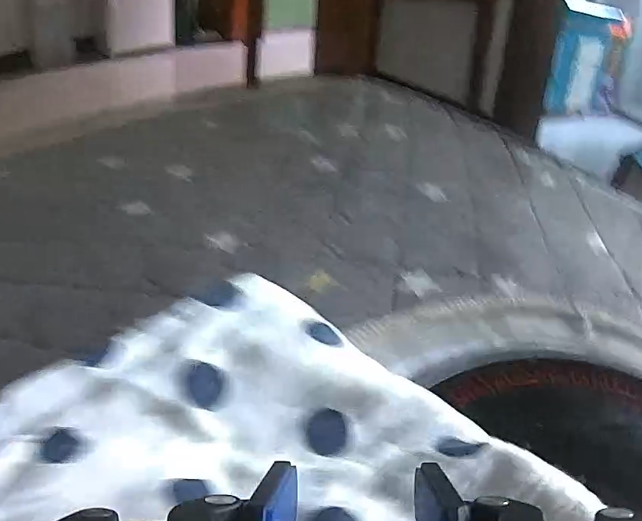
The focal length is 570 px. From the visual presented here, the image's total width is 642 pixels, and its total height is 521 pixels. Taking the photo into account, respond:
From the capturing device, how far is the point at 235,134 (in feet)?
1.810

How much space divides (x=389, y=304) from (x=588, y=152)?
270.3cm

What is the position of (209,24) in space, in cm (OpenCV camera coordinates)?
(-94.5, -200.9, 445.5)

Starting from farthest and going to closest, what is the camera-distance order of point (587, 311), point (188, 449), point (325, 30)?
point (325, 30) → point (587, 311) → point (188, 449)

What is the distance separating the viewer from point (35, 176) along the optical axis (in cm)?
47.0

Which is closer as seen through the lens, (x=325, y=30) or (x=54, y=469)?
(x=54, y=469)

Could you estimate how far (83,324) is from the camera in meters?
0.303

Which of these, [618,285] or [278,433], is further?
[618,285]

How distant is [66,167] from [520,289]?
39.9cm

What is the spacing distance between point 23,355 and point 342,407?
18.0cm

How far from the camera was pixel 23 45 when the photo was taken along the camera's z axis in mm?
3782

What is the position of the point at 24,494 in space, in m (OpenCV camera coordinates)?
(-0.101, 0.074, 0.160)

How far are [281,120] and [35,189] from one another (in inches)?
10.35

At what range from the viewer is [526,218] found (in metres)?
0.441

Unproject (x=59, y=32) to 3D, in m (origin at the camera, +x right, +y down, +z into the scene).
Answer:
(-1.988, -1.800, 3.794)

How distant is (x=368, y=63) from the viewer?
2.861 metres

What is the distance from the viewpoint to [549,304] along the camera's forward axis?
1.121 ft

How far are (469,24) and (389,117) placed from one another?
2014 mm

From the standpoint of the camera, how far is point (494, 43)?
2311 mm

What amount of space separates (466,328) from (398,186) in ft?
0.604

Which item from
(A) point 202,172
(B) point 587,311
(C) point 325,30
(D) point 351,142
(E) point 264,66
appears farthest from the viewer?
(E) point 264,66

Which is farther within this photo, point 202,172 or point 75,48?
point 75,48

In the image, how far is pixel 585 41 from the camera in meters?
2.829
